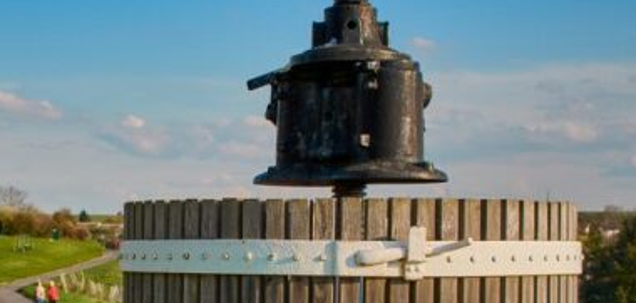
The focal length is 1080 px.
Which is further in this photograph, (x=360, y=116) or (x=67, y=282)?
(x=67, y=282)

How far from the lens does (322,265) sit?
166 inches

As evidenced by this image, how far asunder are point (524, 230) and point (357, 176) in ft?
2.45

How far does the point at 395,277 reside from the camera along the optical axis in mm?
4234

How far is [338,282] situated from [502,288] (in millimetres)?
706

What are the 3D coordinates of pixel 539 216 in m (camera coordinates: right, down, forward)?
(0.93, 0.28, 4.62)

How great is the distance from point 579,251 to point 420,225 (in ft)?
3.40

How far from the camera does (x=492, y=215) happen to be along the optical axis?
4.44 metres

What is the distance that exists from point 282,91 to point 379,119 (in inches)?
19.1

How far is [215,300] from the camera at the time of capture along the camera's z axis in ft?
14.3

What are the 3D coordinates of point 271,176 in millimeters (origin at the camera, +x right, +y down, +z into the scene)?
(-213, 116, 5017)

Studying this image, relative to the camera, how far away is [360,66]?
4.77 m

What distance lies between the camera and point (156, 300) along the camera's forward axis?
4620 mm

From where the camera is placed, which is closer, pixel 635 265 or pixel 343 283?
pixel 343 283

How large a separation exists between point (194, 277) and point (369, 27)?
1.40 metres

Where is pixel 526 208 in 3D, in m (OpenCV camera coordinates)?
(0.86, 0.24, 4.57)

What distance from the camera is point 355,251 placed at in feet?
13.8

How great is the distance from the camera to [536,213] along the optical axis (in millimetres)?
4613

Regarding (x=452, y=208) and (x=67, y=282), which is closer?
(x=452, y=208)

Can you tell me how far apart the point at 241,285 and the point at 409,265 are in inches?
26.2

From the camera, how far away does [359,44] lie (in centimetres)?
485
